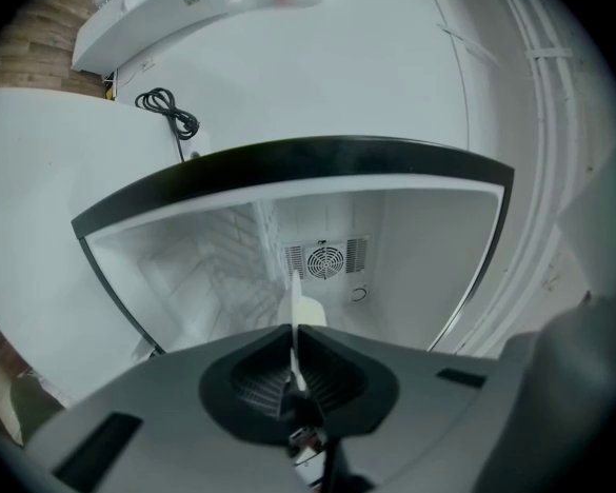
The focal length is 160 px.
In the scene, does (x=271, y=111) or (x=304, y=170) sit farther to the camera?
(x=271, y=111)

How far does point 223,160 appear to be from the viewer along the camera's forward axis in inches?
2.77

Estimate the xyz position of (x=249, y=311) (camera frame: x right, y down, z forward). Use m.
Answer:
(-0.160, 0.179, 0.400)

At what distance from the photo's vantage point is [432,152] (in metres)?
0.079

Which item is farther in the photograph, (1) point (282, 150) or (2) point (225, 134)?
(2) point (225, 134)

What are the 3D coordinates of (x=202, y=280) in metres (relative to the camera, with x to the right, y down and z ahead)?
(-0.203, 0.067, 0.267)

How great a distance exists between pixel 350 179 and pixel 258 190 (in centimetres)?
5.0

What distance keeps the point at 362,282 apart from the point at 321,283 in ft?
0.357

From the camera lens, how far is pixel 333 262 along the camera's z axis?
349mm

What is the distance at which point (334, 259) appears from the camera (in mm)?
346

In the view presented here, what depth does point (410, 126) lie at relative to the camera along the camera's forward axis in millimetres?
507

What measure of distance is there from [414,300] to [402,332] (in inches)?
3.43

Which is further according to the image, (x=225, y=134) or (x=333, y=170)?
(x=225, y=134)

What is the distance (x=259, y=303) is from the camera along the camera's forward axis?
39.2cm

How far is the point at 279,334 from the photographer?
90 millimetres

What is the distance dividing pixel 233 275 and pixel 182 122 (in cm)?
39.0

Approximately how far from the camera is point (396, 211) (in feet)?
0.908
